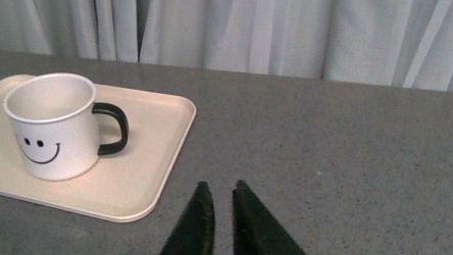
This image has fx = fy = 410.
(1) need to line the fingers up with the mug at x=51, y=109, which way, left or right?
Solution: left
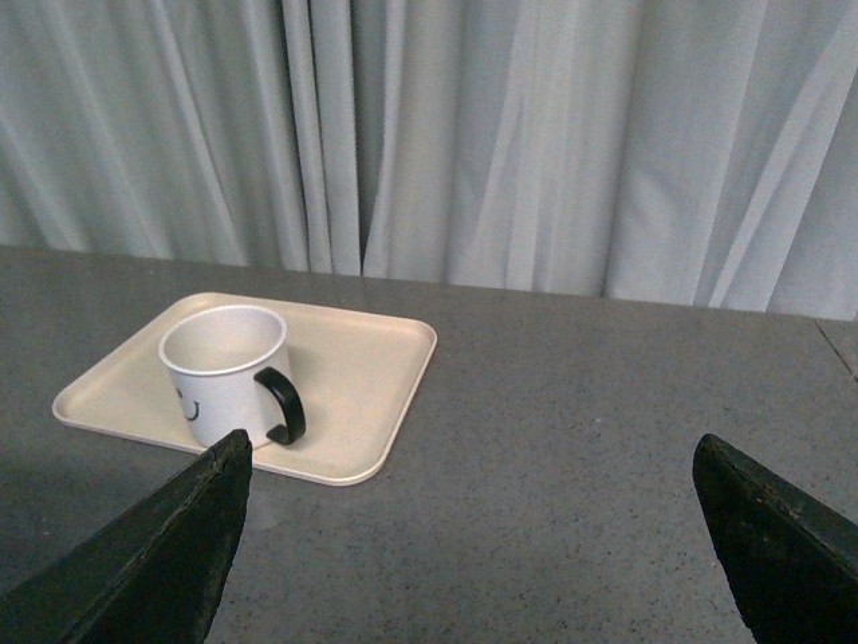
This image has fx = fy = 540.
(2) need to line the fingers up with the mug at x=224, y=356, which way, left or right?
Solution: left
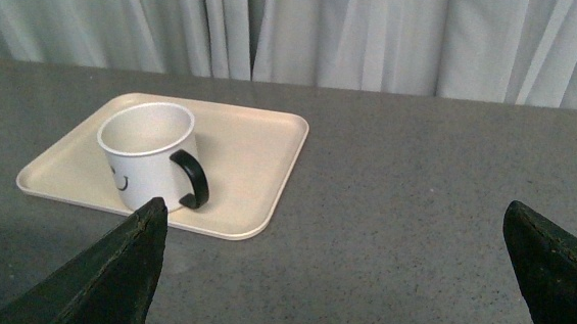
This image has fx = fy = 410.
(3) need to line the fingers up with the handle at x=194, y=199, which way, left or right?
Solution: left
